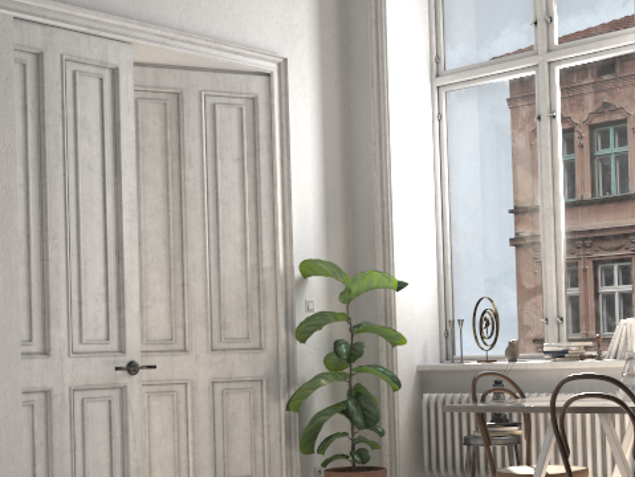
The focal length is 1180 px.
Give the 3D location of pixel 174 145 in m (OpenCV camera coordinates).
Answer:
(-0.87, -0.57, 7.25)

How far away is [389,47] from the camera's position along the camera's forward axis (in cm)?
784

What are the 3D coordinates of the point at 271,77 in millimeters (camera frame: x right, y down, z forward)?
(-292, -1012, 7529)

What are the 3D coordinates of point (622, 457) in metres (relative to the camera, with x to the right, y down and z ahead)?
(1.38, 0.99, 5.24)

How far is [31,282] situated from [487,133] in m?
3.27

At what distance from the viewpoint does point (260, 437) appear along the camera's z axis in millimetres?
7277

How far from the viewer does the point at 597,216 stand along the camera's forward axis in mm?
7257

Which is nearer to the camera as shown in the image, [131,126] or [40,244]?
[40,244]

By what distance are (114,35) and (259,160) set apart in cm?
128

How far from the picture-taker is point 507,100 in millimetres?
7767

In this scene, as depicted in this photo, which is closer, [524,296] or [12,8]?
[12,8]

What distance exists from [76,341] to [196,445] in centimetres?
119

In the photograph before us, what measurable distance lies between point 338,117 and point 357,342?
65.3 inches

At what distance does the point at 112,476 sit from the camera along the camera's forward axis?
20.9 feet

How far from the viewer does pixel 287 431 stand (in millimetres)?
7332

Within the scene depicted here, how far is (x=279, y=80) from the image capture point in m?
7.57

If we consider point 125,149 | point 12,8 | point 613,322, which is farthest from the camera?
point 613,322

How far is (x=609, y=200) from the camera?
284 inches

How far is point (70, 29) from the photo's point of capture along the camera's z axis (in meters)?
6.48

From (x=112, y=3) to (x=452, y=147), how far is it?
258 cm

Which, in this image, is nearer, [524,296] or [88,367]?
[88,367]

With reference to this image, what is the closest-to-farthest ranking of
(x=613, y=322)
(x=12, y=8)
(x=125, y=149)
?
(x=12, y=8) < (x=125, y=149) < (x=613, y=322)

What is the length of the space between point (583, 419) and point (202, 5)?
3340 mm
